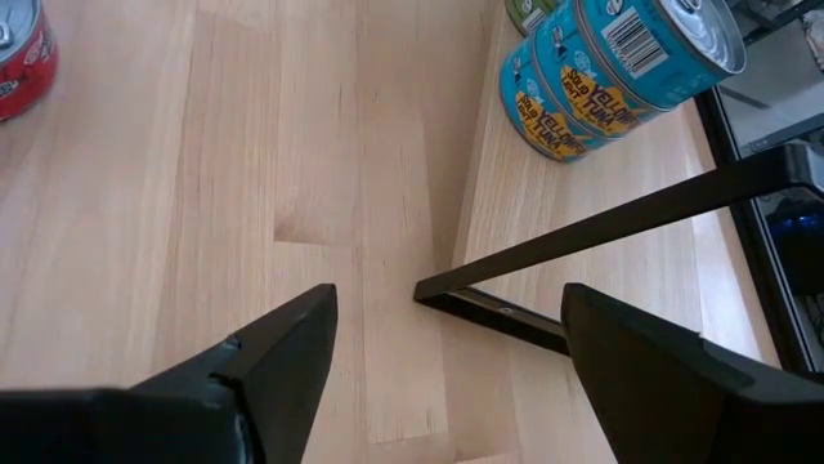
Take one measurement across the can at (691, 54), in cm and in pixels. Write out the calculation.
Real span: about 7.4 cm
Edge pixels: (603, 54), (744, 54)
Span in the image = 744 - 603 = 141 px
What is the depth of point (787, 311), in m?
0.41
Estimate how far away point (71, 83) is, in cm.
20.7
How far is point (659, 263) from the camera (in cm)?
30.8
